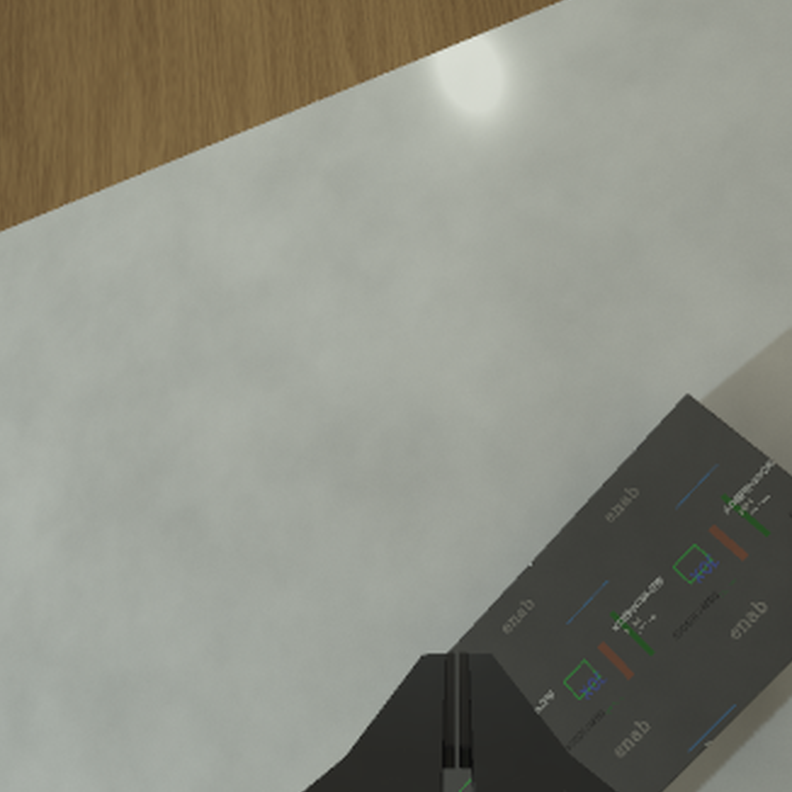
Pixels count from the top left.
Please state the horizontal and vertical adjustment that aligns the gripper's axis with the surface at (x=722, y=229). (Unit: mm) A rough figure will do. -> Move 101 mm to the right and 93 mm up.
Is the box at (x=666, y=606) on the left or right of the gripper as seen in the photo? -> From what I can see, right.
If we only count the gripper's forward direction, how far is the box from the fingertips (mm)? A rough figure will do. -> Approx. 72 mm.
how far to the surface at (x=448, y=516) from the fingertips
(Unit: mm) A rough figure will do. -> About 136 mm from the surface at (x=448, y=516).
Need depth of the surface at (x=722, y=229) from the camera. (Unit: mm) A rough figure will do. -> The surface at (x=722, y=229) sits about 276 mm away.
